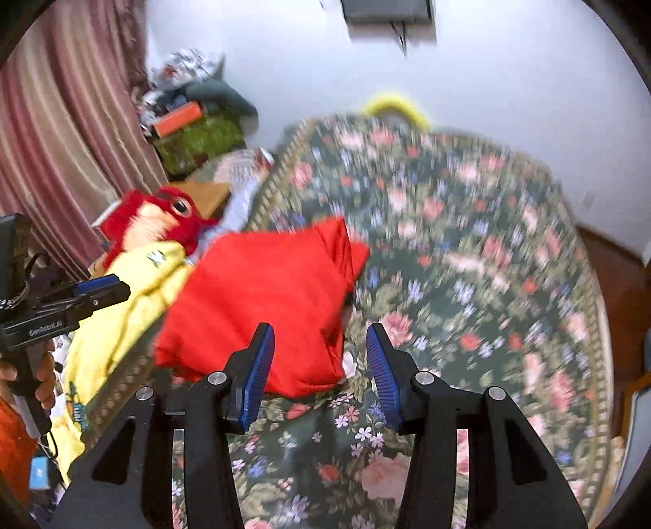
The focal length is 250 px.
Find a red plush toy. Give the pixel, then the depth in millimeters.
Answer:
[162, 219], 517 millimeters

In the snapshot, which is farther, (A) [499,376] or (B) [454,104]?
(B) [454,104]

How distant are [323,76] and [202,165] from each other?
79.8cm

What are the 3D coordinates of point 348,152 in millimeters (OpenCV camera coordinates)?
(63, -240, 472)

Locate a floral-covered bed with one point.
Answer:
[467, 252]

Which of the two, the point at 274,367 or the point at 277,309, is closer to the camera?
the point at 274,367

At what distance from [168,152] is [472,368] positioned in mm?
1758

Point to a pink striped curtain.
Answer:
[61,142]

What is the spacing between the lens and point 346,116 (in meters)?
0.524

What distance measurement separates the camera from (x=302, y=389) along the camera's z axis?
0.218m

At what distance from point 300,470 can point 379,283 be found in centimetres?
24.0

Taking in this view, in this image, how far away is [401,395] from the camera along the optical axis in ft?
0.231

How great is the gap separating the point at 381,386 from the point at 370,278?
0.247 m

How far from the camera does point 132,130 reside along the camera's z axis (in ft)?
3.741

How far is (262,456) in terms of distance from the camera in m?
0.197

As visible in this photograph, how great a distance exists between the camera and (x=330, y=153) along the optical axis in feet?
1.558

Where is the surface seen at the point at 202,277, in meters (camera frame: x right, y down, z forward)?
(-0.161, 0.011, 0.322)

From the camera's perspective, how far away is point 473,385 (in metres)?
0.189

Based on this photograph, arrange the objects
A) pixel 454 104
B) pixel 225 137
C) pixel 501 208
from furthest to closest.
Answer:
pixel 225 137 → pixel 454 104 → pixel 501 208

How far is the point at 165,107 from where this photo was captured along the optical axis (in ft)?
3.295
